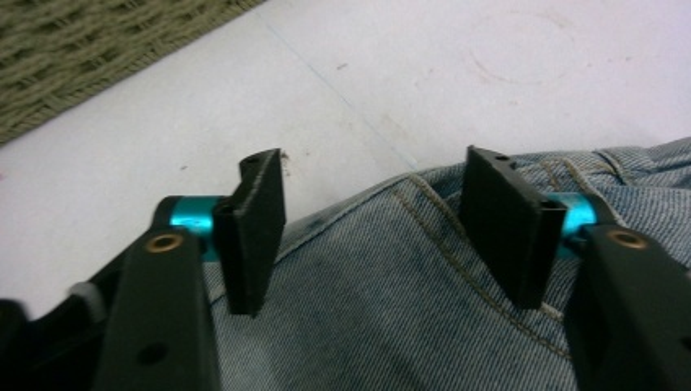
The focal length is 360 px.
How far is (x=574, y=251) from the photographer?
0.252 ft

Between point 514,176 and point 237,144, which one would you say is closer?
point 514,176

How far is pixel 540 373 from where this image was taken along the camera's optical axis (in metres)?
0.09

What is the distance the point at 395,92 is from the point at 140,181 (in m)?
0.12

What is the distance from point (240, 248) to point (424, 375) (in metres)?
0.06

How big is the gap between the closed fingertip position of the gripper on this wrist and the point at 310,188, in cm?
4.1

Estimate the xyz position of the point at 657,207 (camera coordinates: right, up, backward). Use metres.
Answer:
(0.086, -0.004, -0.097)

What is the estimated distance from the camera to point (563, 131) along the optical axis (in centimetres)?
14.7

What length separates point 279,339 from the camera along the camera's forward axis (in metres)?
0.10

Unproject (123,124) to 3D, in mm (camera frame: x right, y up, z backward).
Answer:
(-108, 34, -171)

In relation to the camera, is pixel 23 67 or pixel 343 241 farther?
pixel 23 67

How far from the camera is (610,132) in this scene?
0.476 feet

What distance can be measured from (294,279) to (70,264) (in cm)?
10.0

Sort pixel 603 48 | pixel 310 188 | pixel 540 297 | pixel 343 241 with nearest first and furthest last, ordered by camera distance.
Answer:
pixel 540 297
pixel 343 241
pixel 310 188
pixel 603 48

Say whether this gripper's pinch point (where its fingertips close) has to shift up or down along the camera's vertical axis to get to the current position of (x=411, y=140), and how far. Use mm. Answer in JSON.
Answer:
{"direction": "up", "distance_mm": 30}

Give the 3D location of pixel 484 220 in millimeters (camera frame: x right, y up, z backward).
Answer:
(36, -7, -92)

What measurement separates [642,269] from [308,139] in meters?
0.12

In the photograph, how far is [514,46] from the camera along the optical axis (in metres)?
0.17

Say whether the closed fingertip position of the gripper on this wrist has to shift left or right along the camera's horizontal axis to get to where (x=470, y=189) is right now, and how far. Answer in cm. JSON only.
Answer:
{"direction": "right", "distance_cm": 2.7}

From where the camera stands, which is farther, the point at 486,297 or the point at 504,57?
the point at 504,57

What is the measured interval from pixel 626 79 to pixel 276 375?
0.613 ft

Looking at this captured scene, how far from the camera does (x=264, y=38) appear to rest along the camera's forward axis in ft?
0.62

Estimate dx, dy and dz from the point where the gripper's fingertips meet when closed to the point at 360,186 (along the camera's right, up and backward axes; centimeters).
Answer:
(-0.2, 1.0, -3.1)

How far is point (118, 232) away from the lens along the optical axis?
144mm

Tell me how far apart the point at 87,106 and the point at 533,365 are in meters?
0.22

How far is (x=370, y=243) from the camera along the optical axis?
0.10m

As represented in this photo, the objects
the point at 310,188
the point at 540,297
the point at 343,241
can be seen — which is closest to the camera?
the point at 540,297
